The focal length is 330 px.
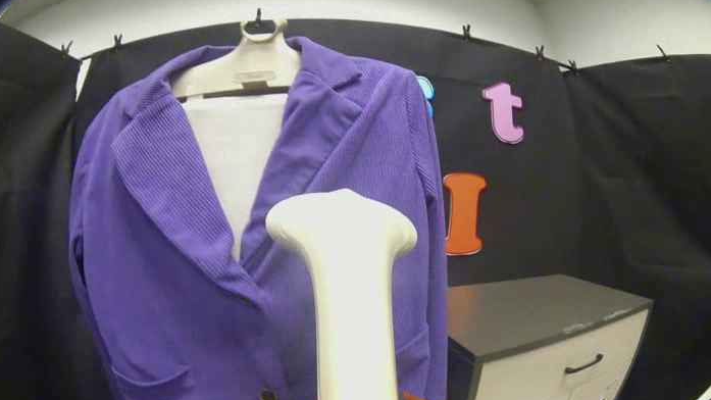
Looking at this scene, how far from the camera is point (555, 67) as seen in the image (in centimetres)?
129.1

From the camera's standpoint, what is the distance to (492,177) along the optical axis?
3.741 feet

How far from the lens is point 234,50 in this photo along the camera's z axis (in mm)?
385

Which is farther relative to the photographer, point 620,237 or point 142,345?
point 620,237

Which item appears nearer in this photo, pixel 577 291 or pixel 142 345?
pixel 142 345

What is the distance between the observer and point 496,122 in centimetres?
117.1

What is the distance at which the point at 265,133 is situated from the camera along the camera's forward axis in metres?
0.35

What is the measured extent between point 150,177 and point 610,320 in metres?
0.75

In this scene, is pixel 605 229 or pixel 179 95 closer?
pixel 179 95

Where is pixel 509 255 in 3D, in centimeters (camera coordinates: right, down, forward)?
(56.9, 21.3, 112.6)

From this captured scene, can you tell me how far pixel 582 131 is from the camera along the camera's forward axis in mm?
1253

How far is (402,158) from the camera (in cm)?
37.8

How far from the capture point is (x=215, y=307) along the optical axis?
0.973 feet

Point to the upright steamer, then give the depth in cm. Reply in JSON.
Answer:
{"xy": [352, 369], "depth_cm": 10.6}

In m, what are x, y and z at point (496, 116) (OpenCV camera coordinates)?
(0.525, -0.391, 1.175)

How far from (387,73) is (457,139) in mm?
788

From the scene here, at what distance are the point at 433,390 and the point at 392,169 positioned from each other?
334 mm

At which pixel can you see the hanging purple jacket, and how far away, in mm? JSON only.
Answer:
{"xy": [181, 298], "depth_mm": 294}

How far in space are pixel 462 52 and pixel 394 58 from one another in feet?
1.01
